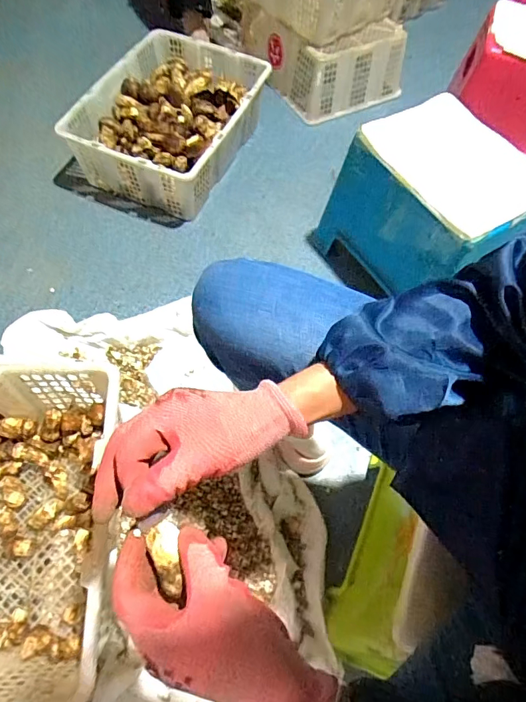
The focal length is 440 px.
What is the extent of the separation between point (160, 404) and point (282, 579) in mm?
540

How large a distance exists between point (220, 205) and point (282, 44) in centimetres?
50.1

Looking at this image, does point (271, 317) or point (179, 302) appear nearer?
point (271, 317)

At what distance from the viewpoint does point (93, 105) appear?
994mm

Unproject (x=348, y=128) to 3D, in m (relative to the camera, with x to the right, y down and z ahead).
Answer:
(0.238, -0.620, 1.214)

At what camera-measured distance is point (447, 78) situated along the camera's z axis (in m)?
1.57

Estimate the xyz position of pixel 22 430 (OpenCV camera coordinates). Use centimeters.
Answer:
(-32.9, 10.8, 59.5)

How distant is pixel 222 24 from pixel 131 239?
0.84m

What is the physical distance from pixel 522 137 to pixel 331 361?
3.584 feet

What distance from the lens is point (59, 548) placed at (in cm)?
58.1

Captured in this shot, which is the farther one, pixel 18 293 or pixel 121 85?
pixel 121 85

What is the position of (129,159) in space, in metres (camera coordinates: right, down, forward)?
(-0.283, -0.403, 0.919)

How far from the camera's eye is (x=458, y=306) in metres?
0.35

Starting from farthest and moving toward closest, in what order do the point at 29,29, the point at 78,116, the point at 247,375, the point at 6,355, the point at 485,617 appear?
the point at 29,29
the point at 78,116
the point at 6,355
the point at 247,375
the point at 485,617

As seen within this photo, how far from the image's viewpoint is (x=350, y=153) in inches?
32.77

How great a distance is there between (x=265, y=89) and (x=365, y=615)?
127.9 cm

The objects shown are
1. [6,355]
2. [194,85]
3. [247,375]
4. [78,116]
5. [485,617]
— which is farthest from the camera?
[194,85]

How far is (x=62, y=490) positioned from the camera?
601 mm

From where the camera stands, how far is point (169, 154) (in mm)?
993

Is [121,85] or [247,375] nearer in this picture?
[247,375]

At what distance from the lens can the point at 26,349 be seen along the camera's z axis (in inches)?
34.12

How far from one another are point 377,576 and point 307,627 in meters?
0.18

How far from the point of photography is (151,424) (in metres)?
0.30
